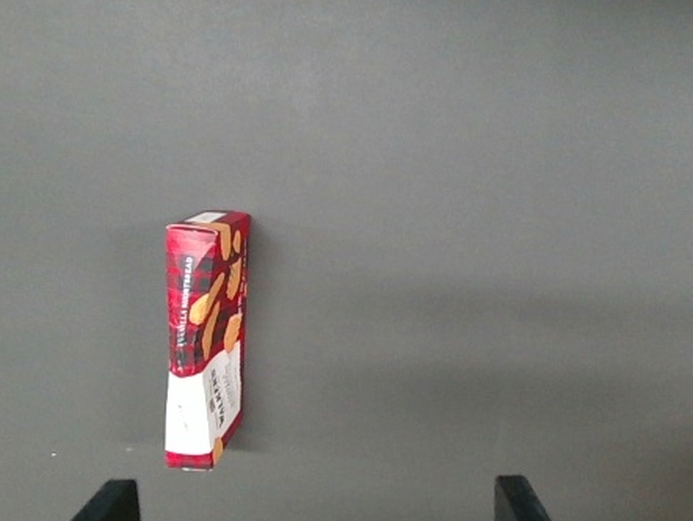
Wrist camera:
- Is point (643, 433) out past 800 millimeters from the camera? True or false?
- false
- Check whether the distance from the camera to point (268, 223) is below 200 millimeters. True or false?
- false
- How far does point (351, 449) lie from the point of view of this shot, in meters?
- ~0.585 meters
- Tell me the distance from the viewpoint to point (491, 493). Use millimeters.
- ~623 millimeters
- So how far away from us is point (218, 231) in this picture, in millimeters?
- ~457 millimeters
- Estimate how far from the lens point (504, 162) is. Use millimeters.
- ~522 millimeters
